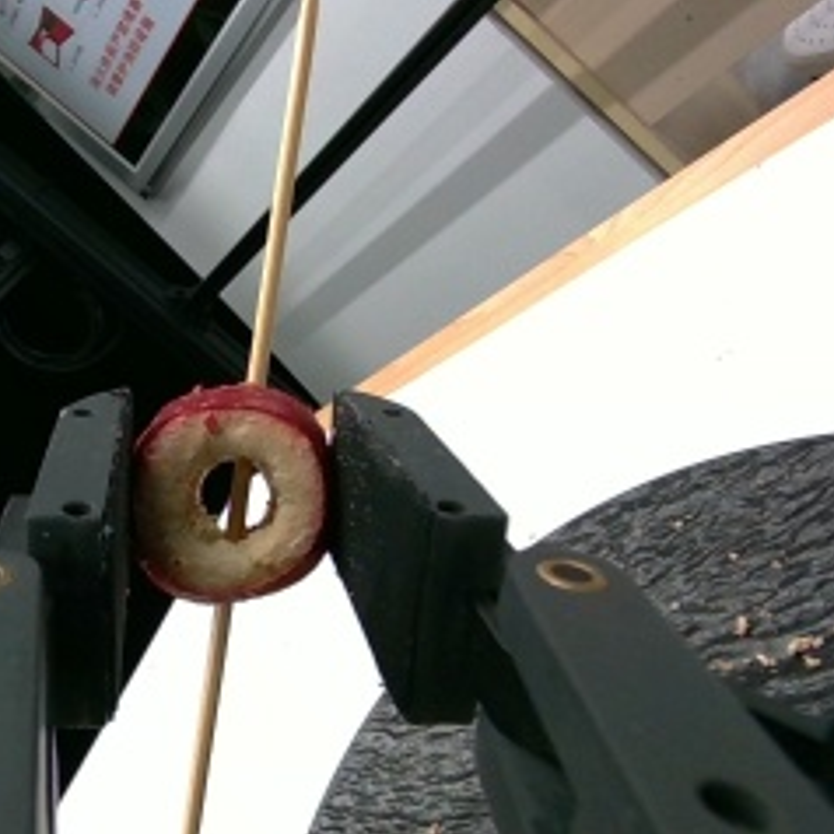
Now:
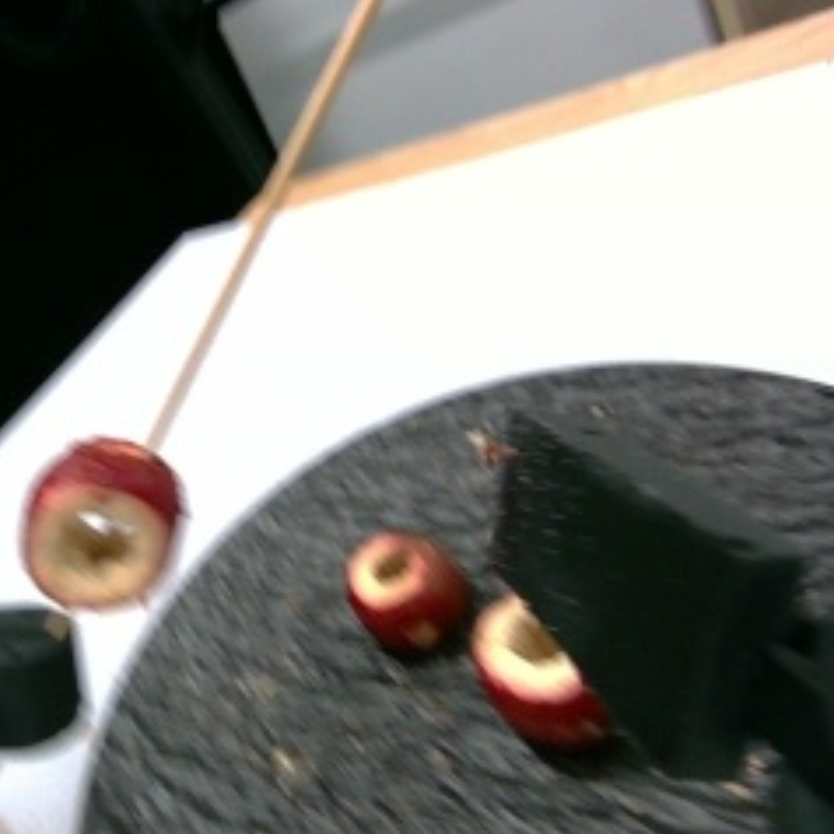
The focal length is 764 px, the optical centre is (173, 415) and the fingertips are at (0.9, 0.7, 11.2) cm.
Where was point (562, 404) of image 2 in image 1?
[639, 528]
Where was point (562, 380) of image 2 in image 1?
[632, 505]
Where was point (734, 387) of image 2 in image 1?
[799, 458]
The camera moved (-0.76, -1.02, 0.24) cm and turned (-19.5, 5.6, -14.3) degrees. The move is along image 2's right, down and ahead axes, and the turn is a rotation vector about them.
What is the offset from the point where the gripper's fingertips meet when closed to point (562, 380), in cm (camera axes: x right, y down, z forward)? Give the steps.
Match in image 1: (632, 505)
Lens distortion: small
With the camera's turn undone = (632, 505) rotated by (19.5, -5.6, 14.3) degrees = (531, 344)
Parallax in y = 344 − 380 = -36 px
Pixels from centre = 344 − 415 = -71 px
Depth = (focal length × move down − pixels from centre × move ahead) / parallax = (764 × (-1.02) − (-71) × 0.24) / (-36) = (-779.28 − (-17.04)) / (-36) = -762.24 / (-36) = 21.2 cm
Right of the camera = (x − centre x) × depth / focal length = (562 − 173) × 21.2 / 764 = 10.8 cm
Down from the camera = (y − centre y) × depth / focal length = (380 − 415) × 21.2 / 764 = -1.0 cm
Offset = (right, down, depth) − fingertips = (10.8, -1.0, 21.2) − (0.9, 0.7, 11.2) = (9.9, -1.7, 10.0) cm
Is that point where the fingertips would close? no
